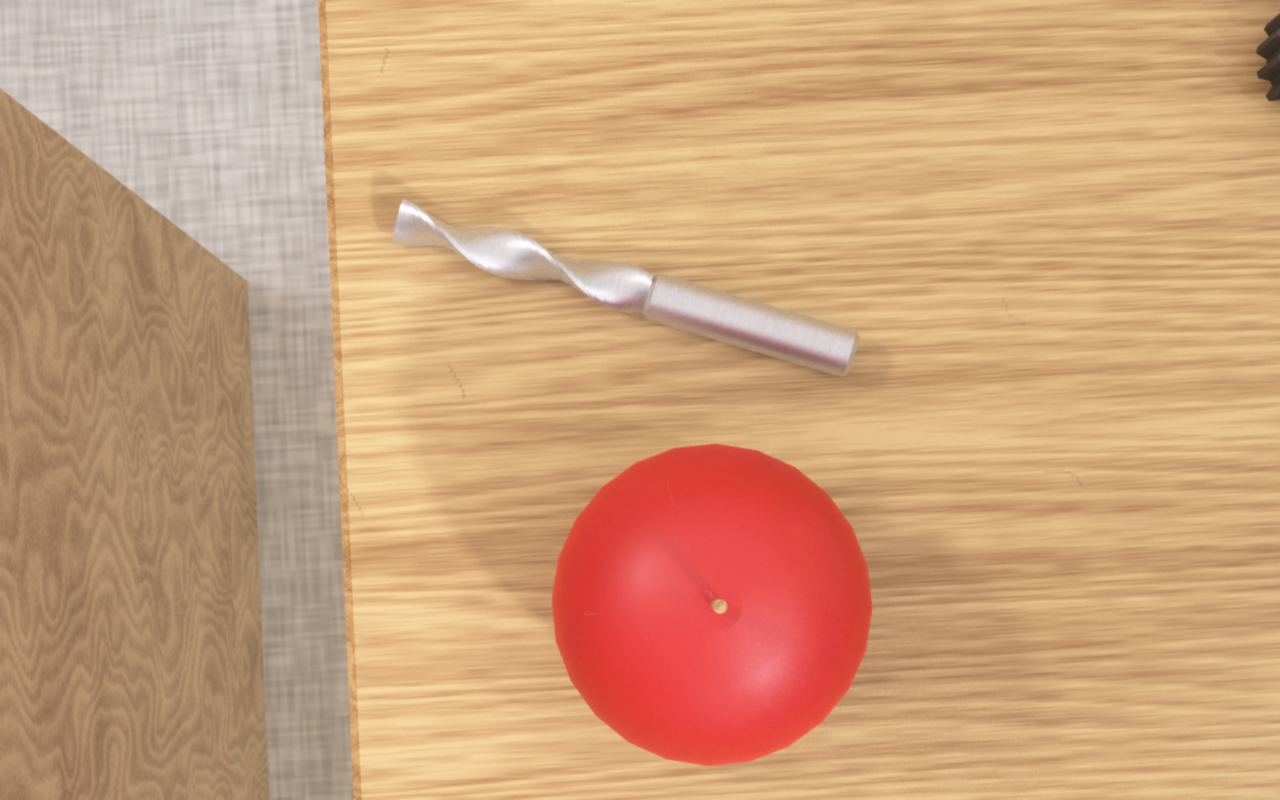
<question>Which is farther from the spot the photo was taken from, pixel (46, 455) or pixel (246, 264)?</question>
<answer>pixel (246, 264)</answer>
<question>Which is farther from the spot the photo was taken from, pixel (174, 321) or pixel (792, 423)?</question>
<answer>pixel (174, 321)</answer>
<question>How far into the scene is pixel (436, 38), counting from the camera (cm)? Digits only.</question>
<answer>45.8</answer>
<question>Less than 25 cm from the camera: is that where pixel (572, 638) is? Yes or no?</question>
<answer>no</answer>
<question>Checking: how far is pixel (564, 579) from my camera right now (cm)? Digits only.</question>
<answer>40.8</answer>
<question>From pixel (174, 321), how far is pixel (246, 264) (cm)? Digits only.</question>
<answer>24.7</answer>
